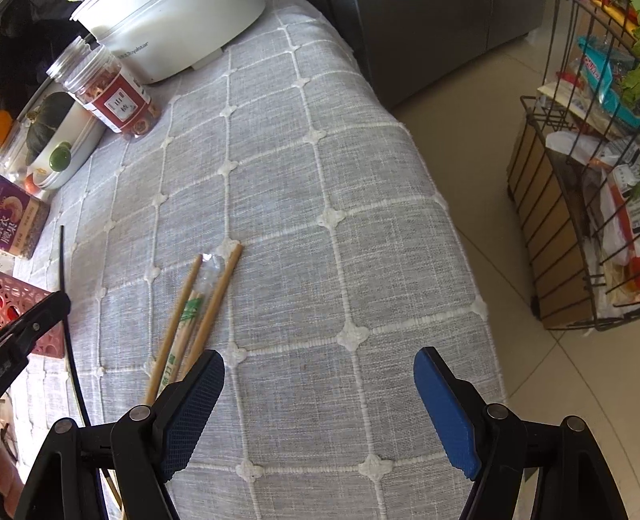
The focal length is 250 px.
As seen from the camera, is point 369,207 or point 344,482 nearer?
point 344,482

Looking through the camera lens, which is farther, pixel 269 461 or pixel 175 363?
pixel 175 363

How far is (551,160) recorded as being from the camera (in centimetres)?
25.9

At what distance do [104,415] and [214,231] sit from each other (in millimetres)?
189

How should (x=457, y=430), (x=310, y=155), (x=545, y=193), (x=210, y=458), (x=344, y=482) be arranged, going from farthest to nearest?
1. (x=545, y=193)
2. (x=310, y=155)
3. (x=210, y=458)
4. (x=344, y=482)
5. (x=457, y=430)

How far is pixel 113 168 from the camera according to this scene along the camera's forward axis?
0.884ft

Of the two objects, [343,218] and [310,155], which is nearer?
[343,218]

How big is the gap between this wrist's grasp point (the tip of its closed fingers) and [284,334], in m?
0.040

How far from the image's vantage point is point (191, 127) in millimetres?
246

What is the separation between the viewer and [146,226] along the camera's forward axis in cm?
22.3

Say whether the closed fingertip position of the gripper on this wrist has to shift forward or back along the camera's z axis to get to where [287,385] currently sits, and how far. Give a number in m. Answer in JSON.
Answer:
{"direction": "forward", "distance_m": 0.023}

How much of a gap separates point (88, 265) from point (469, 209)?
567 mm

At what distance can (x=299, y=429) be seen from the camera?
0.142m

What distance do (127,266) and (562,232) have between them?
0.462 meters

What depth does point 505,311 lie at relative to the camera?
410mm

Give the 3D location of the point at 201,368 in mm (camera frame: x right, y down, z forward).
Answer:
(-42, 34, 92)

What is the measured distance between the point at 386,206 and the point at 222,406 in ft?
0.515

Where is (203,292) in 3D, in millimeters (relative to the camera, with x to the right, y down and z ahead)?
(-79, 16, 185)

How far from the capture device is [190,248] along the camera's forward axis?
0.660 feet

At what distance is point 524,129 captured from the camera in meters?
0.316

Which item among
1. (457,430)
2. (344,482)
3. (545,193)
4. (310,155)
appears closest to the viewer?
(457,430)

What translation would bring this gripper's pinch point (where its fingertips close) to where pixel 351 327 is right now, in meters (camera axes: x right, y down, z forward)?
(0.015, -0.006, 0.024)

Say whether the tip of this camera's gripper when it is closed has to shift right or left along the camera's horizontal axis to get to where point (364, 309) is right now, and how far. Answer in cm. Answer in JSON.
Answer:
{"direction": "right", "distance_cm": 2.2}

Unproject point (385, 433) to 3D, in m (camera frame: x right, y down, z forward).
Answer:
(0.032, 0.083, 0.130)

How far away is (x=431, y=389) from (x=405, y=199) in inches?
4.49

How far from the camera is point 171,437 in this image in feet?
0.200

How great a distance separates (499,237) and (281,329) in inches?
17.43
